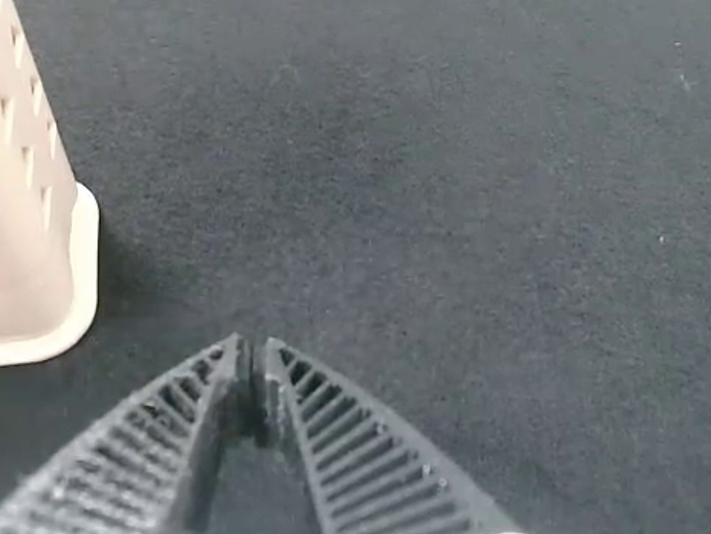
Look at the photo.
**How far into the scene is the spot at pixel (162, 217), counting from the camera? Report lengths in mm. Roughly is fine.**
234

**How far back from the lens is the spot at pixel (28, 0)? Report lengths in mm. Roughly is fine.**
298

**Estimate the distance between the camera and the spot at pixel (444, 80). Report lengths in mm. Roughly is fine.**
280

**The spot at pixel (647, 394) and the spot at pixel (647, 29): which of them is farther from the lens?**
spot at pixel (647, 29)

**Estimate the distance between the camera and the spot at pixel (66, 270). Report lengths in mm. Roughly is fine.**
190

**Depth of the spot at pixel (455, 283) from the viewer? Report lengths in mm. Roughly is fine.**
224

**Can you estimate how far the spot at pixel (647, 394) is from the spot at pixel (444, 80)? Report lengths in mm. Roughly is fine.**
141

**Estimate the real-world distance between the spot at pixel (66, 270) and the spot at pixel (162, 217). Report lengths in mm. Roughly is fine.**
50

